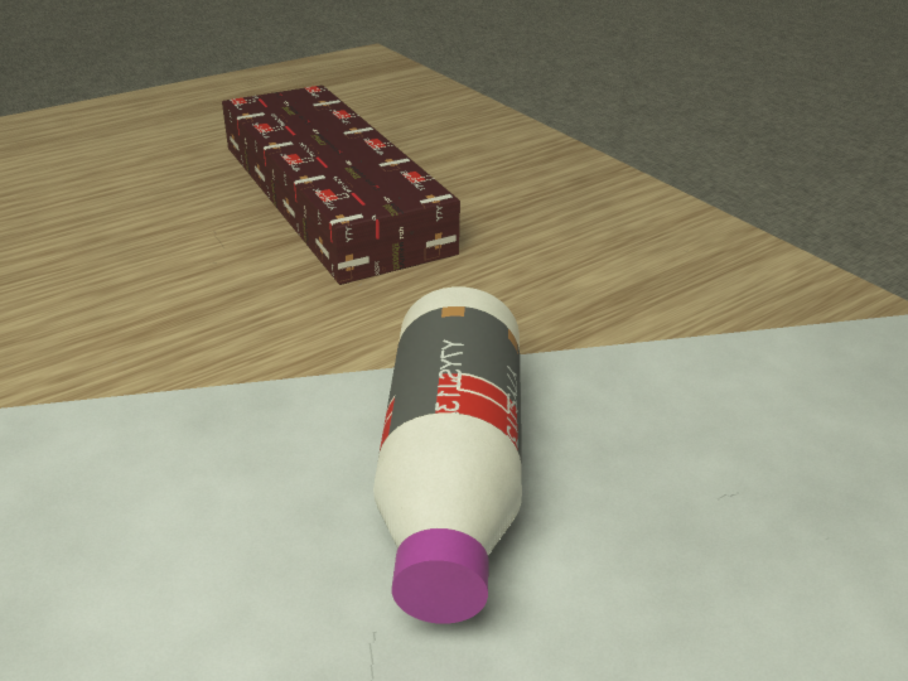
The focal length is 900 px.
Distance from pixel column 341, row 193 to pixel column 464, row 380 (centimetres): 19.7 cm
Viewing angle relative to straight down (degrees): 55°
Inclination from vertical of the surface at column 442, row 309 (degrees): 74°
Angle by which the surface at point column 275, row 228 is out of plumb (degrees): 90°
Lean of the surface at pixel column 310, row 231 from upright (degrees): 0°
